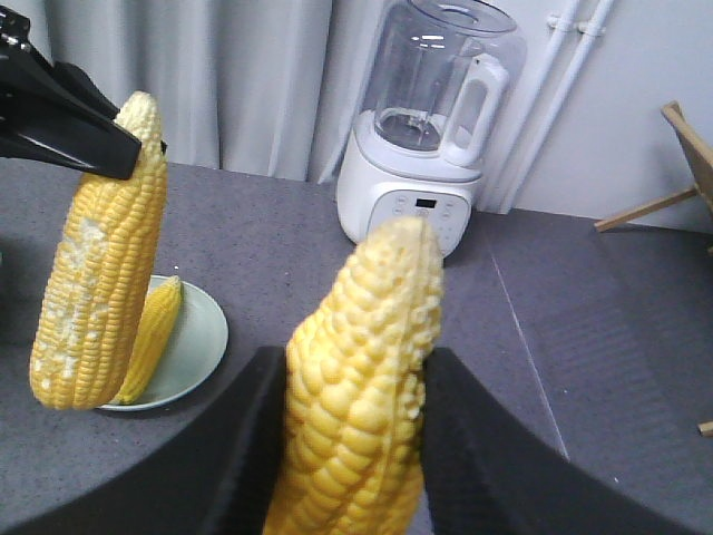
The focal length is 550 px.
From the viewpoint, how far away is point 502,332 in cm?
78.4

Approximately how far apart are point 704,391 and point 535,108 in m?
0.485

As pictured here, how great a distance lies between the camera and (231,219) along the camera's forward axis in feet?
2.840

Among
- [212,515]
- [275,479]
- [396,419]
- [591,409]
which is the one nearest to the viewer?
[212,515]

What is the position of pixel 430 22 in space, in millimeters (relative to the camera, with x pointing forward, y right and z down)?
(698, 96, -288)

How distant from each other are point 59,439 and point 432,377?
56.9 cm

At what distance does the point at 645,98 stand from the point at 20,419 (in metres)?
0.976

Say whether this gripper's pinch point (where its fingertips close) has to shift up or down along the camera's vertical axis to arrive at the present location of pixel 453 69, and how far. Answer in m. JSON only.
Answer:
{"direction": "up", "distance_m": 0.269}

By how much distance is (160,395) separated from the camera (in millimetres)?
592

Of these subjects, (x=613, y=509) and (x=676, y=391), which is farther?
(x=676, y=391)

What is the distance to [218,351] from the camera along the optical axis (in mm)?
636

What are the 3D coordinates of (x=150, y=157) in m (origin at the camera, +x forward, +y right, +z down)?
(0.289, -0.106, -0.049)

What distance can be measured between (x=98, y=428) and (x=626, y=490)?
577mm

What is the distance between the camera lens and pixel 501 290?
2.805 feet

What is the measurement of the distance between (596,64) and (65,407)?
857 millimetres

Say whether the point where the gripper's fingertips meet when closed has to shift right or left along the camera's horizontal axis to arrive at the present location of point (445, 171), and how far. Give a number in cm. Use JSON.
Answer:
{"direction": "right", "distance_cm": 12.6}

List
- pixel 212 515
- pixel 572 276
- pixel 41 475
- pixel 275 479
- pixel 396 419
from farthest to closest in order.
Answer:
1. pixel 572 276
2. pixel 41 475
3. pixel 275 479
4. pixel 396 419
5. pixel 212 515

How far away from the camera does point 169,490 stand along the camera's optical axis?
2.64 inches

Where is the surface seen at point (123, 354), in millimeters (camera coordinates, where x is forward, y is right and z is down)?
(315, -132, 59)

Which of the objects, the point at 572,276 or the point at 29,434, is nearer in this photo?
the point at 29,434

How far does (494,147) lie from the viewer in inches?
36.93

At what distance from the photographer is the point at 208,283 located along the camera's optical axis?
0.750 metres

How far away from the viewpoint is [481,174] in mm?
791

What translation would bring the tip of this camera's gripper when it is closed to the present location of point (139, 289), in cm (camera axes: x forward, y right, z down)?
(18.8, -12.0, -0.9)

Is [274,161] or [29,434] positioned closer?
[29,434]

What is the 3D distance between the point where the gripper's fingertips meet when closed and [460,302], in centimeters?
71.5

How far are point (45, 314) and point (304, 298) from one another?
1.565ft
